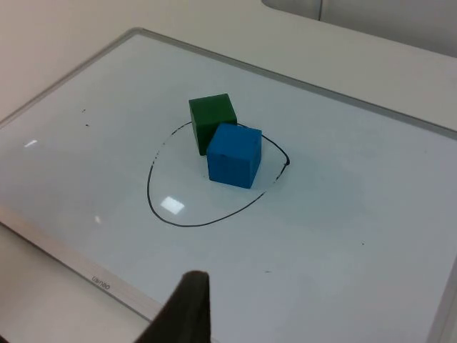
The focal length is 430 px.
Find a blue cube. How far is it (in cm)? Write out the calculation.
Location: (233, 153)
Edge pixels: (227, 183), (239, 127)
Size in pixels = √((239 - 227)² + (183 - 127)²) = 57 px
Physical size ≈ 6.5 cm
Distance from the camera = focal length · physical size / size in pixels = 430 · 6.5 / 57 = 49.0 cm
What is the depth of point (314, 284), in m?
0.414
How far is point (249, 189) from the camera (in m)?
0.495
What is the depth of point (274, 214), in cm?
47.1
